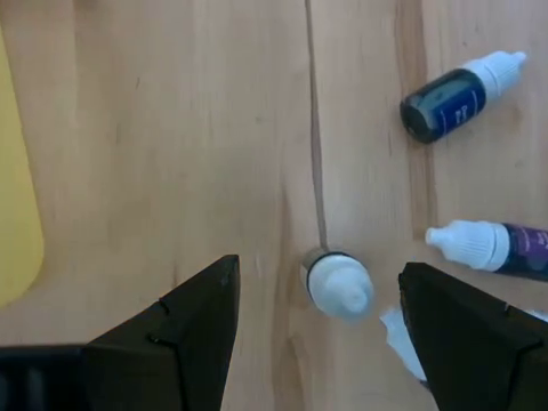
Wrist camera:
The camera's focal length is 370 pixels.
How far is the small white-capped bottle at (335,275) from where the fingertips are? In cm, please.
around 1.1 cm
